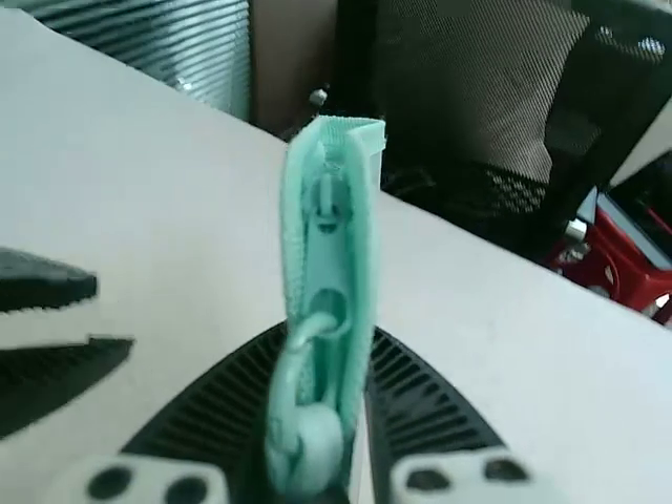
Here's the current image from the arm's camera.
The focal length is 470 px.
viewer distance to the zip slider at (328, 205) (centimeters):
9.5
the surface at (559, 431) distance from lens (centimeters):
40.5
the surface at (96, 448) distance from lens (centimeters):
30.8
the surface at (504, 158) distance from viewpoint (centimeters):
76.1
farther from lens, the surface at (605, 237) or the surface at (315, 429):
surface at (605, 237)
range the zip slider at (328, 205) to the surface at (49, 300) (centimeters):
13.6
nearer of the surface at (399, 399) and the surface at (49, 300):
surface at (399, 399)
